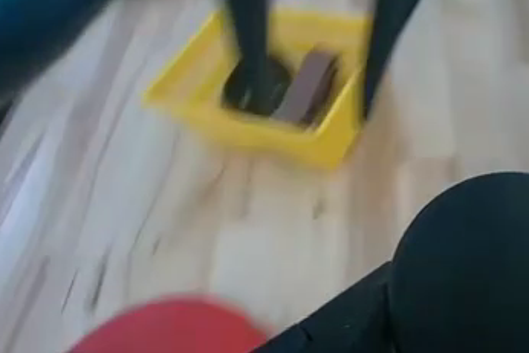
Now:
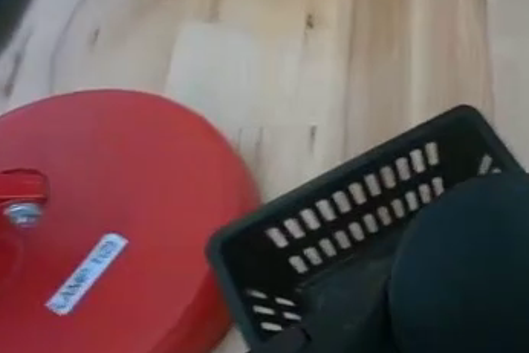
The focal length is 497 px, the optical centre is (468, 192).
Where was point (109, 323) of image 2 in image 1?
out of view
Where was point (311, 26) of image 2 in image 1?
[319, 214]
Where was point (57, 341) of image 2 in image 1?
out of view
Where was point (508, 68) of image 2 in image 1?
hidden
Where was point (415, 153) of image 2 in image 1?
hidden
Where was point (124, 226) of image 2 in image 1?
out of view
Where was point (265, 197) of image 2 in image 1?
out of view
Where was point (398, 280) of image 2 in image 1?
on the gripper
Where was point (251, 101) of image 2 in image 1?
[275, 285]
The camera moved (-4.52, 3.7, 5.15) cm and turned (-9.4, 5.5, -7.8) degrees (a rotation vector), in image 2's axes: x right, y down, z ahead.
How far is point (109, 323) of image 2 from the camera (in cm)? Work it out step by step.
Match in image 1: out of view, so can't triangulate
Depth by eye ≈ 18.5 cm
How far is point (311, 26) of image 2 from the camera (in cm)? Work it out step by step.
Match in image 1: (319, 214)
Lens distortion: small
Without the rotation = (319, 214) rotated by (9.4, -5.5, 7.8) degrees = (268, 107)
Parallax in y = 107 - 26 = 81 px
Pixels from centre = 107 - 192 = -85 px
Depth = (focal length × move down - pixels from centre × move ahead) / parallax = (497 × 3.7 - (-85) × 5.15) / 81 = (1838.9 - (-437.75)) / 81 = 2276.65 / 81 = 28.1 cm
